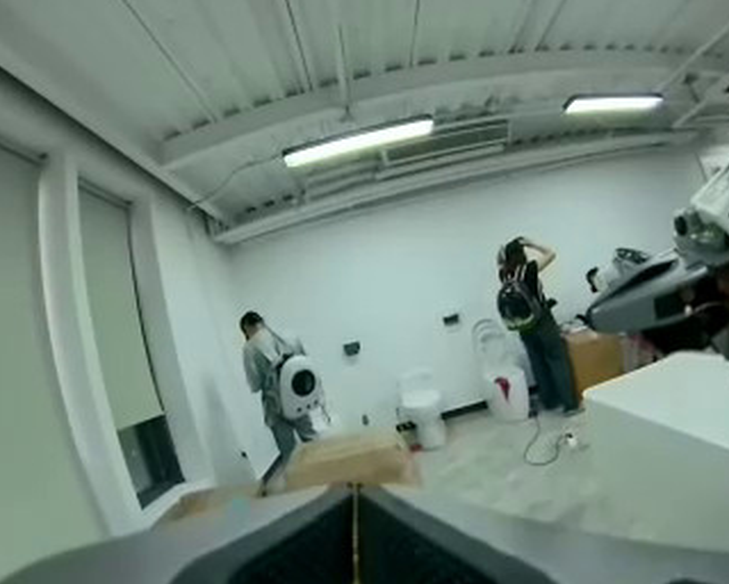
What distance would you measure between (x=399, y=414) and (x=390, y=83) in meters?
2.878

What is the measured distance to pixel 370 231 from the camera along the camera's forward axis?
3765 millimetres

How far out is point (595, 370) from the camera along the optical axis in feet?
8.964

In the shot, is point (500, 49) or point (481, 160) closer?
point (500, 49)

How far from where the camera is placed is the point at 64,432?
125.1 centimetres

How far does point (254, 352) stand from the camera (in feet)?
7.499

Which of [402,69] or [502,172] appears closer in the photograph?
[402,69]

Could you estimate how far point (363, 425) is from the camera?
10.941ft

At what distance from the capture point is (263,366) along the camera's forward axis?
2.241m

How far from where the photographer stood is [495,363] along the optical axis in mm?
3365

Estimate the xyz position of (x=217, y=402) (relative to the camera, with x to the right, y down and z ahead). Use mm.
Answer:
(-1191, 885, 2554)

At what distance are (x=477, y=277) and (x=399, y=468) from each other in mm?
2739

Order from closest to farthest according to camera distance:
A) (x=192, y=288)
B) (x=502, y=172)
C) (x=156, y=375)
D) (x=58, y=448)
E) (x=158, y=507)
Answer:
(x=58, y=448), (x=158, y=507), (x=156, y=375), (x=192, y=288), (x=502, y=172)

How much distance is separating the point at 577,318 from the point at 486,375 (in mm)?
1215

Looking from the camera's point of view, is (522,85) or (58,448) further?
(522,85)

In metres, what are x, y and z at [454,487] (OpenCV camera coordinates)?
(0.609, 1.298, 2.049)

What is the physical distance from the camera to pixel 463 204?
378.5 cm

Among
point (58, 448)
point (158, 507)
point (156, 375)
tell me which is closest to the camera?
point (58, 448)

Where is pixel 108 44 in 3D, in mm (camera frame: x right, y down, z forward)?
(-1290, -1291, 1309)

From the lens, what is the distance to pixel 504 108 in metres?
2.928

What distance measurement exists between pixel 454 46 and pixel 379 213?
1.927 metres

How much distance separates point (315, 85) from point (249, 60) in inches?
20.29

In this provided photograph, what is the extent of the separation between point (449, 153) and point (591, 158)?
2.151 m
